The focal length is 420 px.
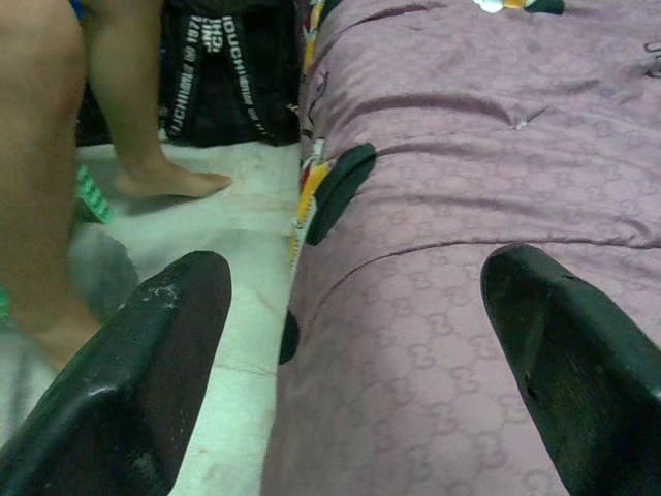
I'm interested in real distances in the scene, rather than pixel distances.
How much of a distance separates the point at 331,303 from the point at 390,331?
74 mm

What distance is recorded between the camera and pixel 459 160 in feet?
1.09

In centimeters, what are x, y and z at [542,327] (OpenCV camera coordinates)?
(3.9, 1.4, 7.7)

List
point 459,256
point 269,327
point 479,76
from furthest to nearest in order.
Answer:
point 269,327, point 479,76, point 459,256

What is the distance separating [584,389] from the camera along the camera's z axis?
0.216 feet

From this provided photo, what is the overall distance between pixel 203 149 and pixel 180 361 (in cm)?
103.6

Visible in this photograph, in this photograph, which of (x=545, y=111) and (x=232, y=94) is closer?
(x=545, y=111)

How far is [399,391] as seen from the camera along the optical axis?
0.21 metres

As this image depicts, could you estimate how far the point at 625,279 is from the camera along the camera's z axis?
9.33 inches

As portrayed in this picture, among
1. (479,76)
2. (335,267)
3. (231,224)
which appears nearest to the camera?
(335,267)

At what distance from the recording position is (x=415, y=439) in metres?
0.20

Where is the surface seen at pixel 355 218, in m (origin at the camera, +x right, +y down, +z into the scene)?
(0.017, -0.024, 0.325)

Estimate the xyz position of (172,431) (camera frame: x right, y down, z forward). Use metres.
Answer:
(-0.027, 0.030, 0.069)

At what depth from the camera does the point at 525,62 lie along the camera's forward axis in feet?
1.47

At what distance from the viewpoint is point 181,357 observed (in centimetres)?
7.0

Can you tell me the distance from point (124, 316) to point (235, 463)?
0.60 meters

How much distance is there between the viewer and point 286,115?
101.0 centimetres

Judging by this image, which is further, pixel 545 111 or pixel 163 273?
pixel 545 111

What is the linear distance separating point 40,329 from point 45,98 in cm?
33.1

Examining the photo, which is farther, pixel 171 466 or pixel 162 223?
pixel 162 223

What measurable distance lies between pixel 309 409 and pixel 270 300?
0.48 meters

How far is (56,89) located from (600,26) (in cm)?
61.8

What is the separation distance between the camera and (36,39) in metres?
0.37
